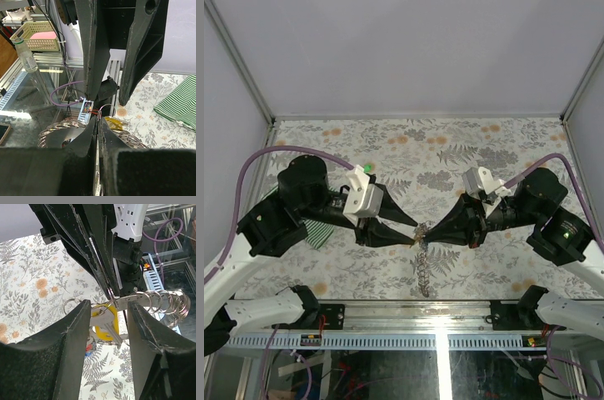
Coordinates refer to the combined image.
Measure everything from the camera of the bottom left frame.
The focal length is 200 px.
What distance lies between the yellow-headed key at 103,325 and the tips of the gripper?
4.0 centimeters
